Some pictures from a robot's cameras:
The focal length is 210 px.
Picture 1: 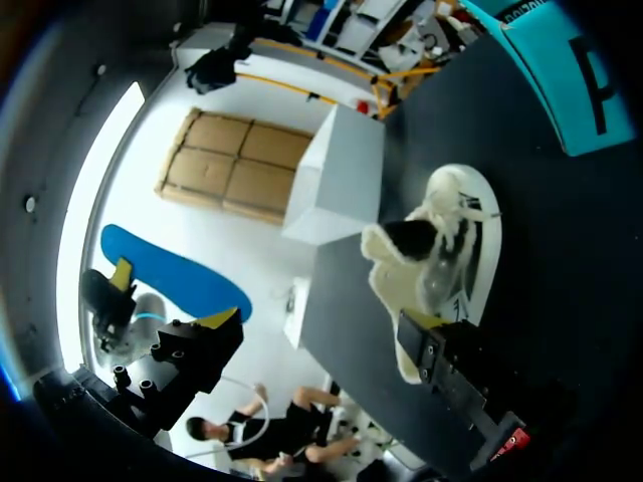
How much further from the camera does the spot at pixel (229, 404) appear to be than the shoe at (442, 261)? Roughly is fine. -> 114 cm, approximately.
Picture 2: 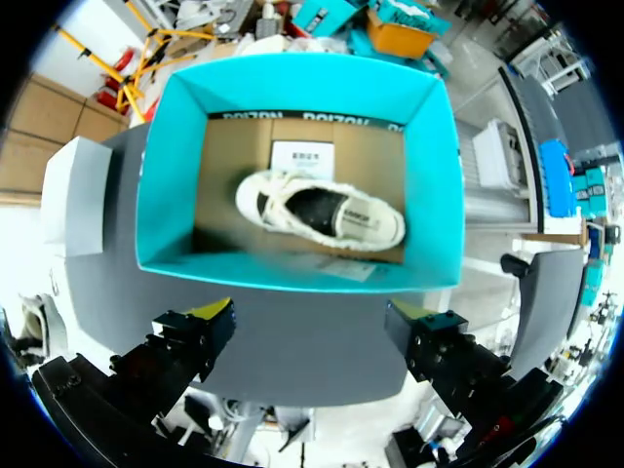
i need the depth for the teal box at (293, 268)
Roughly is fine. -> Roughly 25 cm.
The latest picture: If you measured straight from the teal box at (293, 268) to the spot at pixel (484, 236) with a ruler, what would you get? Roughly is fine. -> 45 cm or so.
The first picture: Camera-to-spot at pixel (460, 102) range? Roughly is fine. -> It's 24 cm away.
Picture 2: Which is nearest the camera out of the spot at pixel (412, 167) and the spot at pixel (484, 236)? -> It's the spot at pixel (412, 167).
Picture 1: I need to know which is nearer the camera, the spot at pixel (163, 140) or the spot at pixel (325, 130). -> That's the spot at pixel (325, 130).
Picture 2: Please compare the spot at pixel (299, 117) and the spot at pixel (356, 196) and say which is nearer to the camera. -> The spot at pixel (356, 196) sits closer.
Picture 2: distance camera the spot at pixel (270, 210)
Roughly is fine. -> Its depth is about 27 cm.
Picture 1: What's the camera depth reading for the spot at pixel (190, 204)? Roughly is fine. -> Depth: 136 cm.
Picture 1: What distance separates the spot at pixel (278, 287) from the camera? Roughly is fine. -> The spot at pixel (278, 287) sits about 157 cm away.
